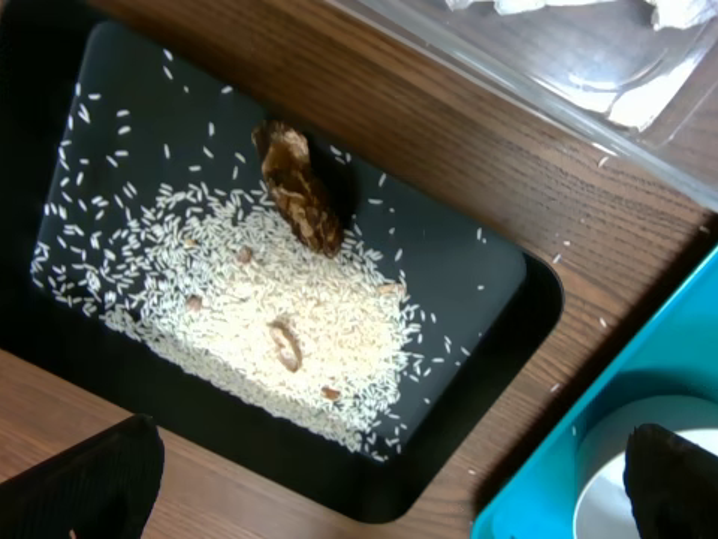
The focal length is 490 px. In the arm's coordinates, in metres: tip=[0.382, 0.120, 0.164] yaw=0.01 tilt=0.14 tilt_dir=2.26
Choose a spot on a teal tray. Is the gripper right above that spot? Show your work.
Teal tray: pixel (715, 351)
Going straight down, the gripper lands at: (423, 225)
Error right in the image ≈ 0.160 m
Error up in the image ≈ -0.064 m
Image right, in the arm's axes = (cos(yaw), sin(yaw)) = (cos(0.01), sin(0.01)) = (1.000, 0.010)
Image up, in the arm's axes = (-sin(yaw), cos(yaw)) = (-0.010, 1.000)
Move = error right × image right + error up × image up = 0.160 × (1.000, 0.010) + (-0.064) × (-0.010, 1.000) = (0.161, -0.062) m
New position = tip + move = (0.382, 0.120) + (0.161, -0.062) = (0.543, 0.058) m
Length of the move = √(0.161² + (-0.062)²) = 0.173 m
Lined up (within 0.02 m)? 0.173 ≥ 0.02, so no
